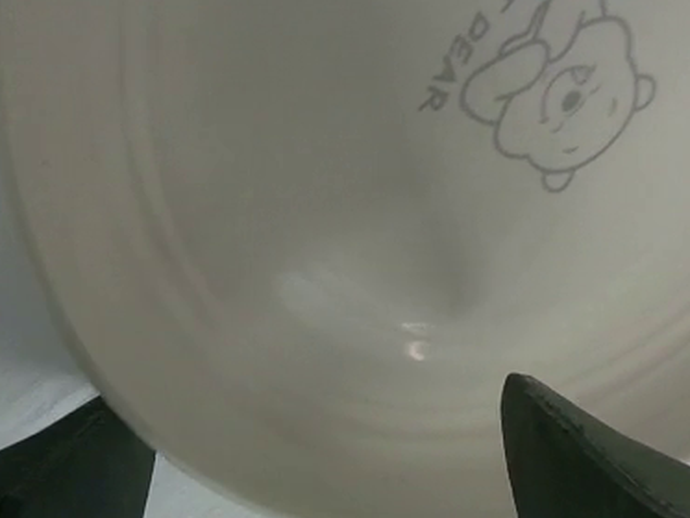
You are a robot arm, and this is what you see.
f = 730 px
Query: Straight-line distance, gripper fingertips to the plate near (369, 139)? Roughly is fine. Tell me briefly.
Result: Close to 5 cm.
